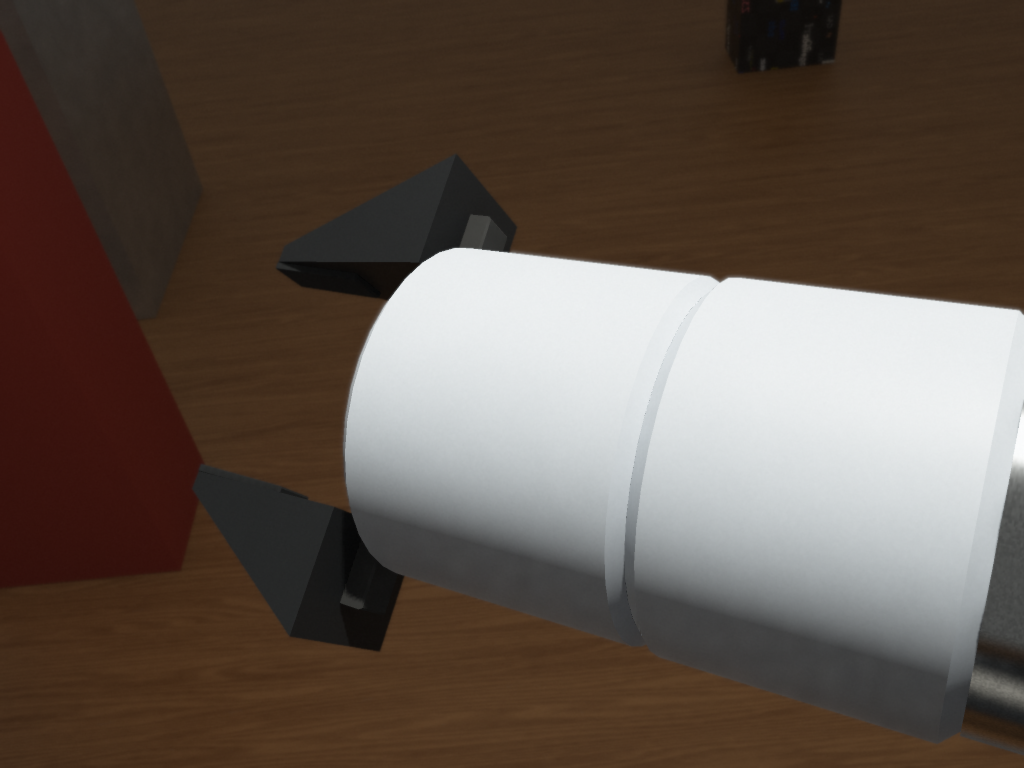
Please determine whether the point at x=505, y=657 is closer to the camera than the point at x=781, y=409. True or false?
False
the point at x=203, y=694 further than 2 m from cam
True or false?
False
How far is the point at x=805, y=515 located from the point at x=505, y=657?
1.28 m
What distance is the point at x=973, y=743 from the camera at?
Somewhere near 1.21 m.
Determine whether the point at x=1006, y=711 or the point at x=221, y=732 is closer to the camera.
The point at x=1006, y=711, it seems.
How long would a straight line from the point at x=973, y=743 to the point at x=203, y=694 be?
They're about 1.03 m apart.
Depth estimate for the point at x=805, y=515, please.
That's 0.14 m.
